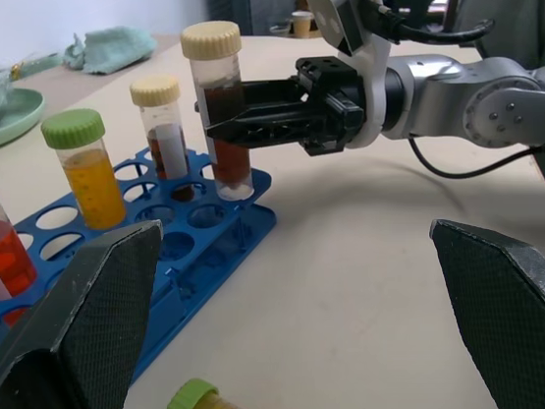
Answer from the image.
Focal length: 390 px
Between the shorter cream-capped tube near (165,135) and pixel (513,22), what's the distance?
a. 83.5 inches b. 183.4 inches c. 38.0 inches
c
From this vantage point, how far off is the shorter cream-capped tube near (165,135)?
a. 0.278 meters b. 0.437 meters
a
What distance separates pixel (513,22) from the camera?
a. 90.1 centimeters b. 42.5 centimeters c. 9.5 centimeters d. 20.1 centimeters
a
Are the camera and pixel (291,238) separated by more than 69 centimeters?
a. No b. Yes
a
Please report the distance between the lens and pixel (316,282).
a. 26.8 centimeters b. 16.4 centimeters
a
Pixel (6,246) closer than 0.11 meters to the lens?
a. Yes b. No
b
